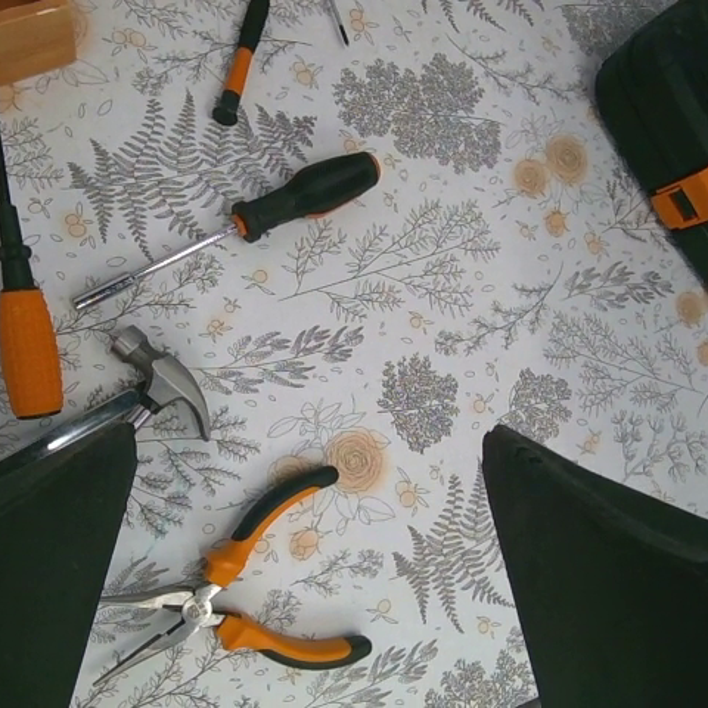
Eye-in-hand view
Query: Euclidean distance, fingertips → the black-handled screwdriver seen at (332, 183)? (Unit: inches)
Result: 8.9 in.
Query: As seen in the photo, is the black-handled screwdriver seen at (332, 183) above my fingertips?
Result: Yes.
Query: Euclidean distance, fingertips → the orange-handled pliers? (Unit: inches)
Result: 7.9 in.
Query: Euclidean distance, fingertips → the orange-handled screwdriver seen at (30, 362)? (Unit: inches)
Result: 7.4 in.
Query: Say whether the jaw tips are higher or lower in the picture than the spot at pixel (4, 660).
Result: Higher.
